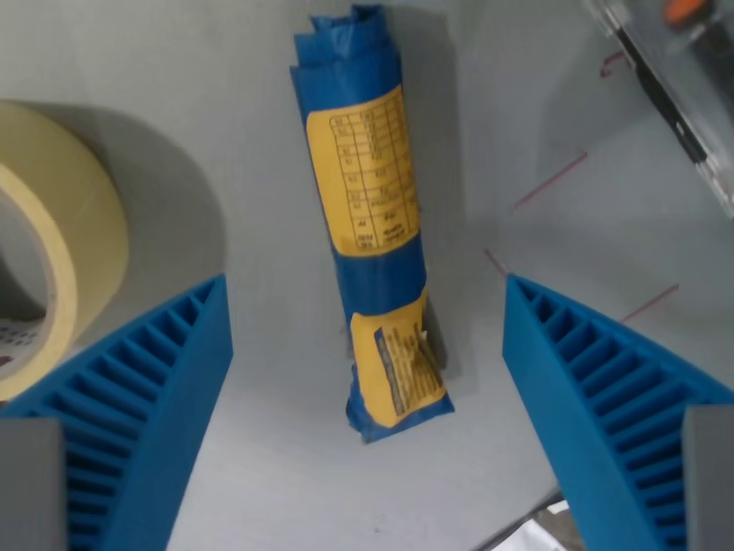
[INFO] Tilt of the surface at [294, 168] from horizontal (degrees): 0
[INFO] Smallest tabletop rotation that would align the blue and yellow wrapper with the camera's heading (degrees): 13
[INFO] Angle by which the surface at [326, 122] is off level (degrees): 33
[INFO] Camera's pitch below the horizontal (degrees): 68
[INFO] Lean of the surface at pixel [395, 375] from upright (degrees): 85
